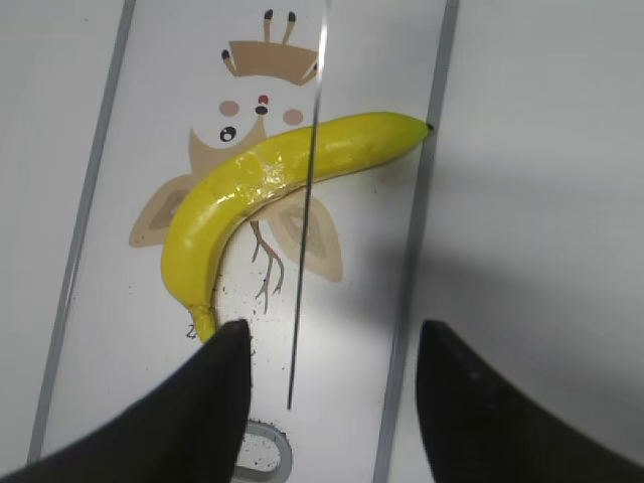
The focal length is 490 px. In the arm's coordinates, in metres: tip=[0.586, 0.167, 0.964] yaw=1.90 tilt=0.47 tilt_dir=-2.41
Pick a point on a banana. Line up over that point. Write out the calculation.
Banana: pixel (354, 143)
Where the gripper would land: (388, 302)
Offset right in the image ~ -0.016 m
Offset up in the image ~ 0.092 m
Image right, in the arm's axes = (cos(yaw), sin(yaw)) = (cos(1.90), sin(1.90)) = (-0.323, 0.946)
Image up, in the arm's axes = (-sin(yaw), cos(yaw)) = (-0.946, -0.323)
Move = offset right * image right + offset up * image up = -0.016 * (-0.323, 0.946) + 0.092 * (-0.946, -0.323) = (-0.082, -0.045) m
Goal = tip + move = (0.586, 0.167) + (-0.082, -0.045) = (0.504, 0.122) m
Length of the move = sqrt((-0.082)**2 + (-0.045)**2) = 0.094 m
Lined up to begin with (within 0.02 m)? 0.094 >= 0.02, so no
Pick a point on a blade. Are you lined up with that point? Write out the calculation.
Blade: pixel (312, 156)
Where the gripper would land: (388, 302)
Offset right in the image ~ -0.040 m
Offset up in the image ~ 0.086 m
Image right, in the arm's axes = (cos(yaw), sin(yaw)) = (cos(1.90), sin(1.90)) = (-0.323, 0.946)
Image up, in the arm's axes = (-sin(yaw), cos(yaw)) = (-0.946, -0.323)
Move = offset right * image right + offset up * image up = -0.040 * (-0.323, 0.946) + 0.086 * (-0.946, -0.323) = (-0.068, -0.066) m
Goal = tip + move = (0.586, 0.167) + (-0.068, -0.066) = (0.518, 0.101) m
Length of the move = sqrt((-0.068)**2 + (-0.066)**2) = 0.095 m
Lined up (within 0.02 m)? 0.095 >= 0.02, so no
